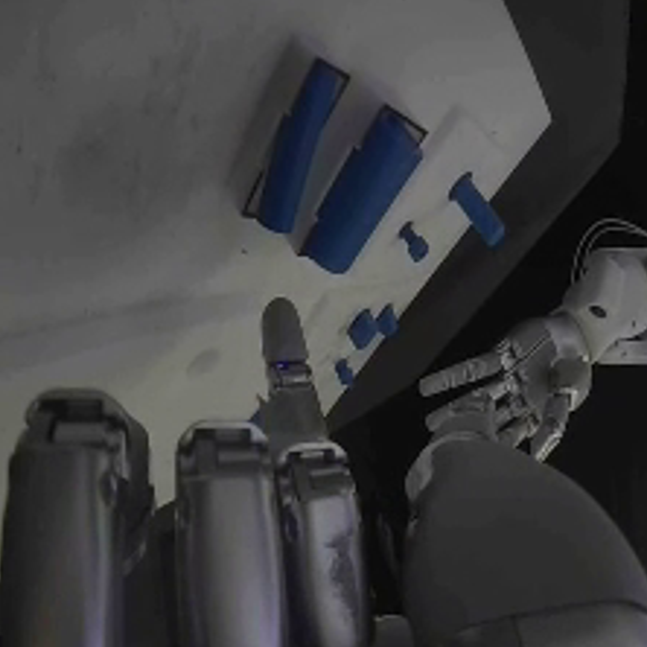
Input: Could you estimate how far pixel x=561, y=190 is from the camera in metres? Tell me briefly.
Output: I'd estimate 0.562m.
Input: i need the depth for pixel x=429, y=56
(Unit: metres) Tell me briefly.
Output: 0.191m, roughly.
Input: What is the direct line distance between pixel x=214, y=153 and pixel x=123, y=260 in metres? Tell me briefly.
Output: Close to 0.052m.
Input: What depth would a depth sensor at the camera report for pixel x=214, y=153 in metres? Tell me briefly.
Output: It's about 0.158m away.
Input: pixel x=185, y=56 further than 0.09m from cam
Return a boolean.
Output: True
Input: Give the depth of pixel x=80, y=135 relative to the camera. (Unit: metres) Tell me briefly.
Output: 0.114m from the camera.
